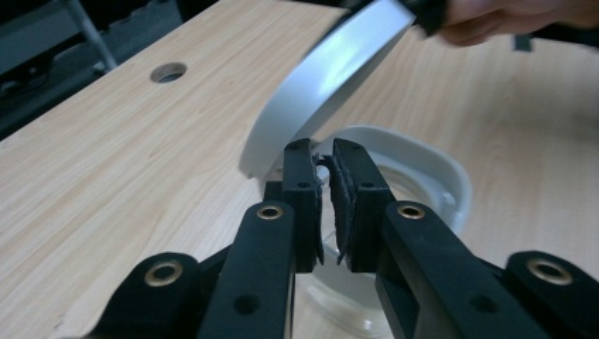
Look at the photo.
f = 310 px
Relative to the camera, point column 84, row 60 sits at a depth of 68.9 inches.
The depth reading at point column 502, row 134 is 11.6 inches.
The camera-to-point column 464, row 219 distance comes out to 9.4 inches.
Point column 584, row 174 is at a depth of 10.1 inches.
